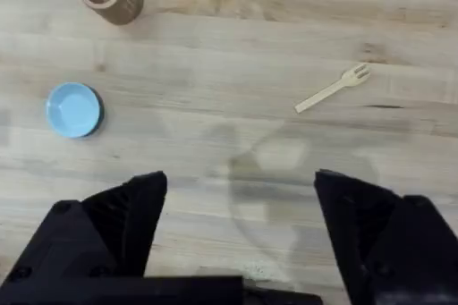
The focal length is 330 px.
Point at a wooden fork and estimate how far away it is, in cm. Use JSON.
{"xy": [356, 75], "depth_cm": 45.2}
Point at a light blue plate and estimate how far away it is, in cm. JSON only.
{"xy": [72, 106], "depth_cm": 47.6}
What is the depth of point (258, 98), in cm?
46.5
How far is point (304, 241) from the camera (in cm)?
47.2
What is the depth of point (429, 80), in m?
0.450
